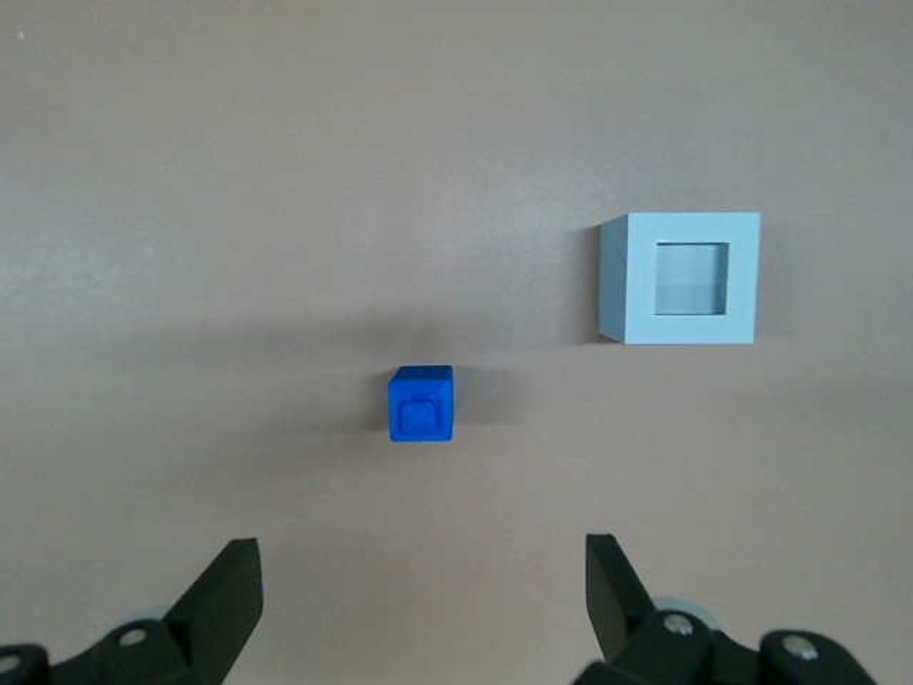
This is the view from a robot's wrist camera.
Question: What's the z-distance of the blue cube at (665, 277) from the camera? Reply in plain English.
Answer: The distance from the camera to the blue cube at (665, 277) comes out to 0.390 m.

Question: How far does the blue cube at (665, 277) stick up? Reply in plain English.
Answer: The blue cube at (665, 277) rises 0.079 m from the tabletop.

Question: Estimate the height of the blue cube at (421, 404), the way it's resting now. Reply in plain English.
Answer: As it sits, the blue cube at (421, 404) is 0.076 m tall.

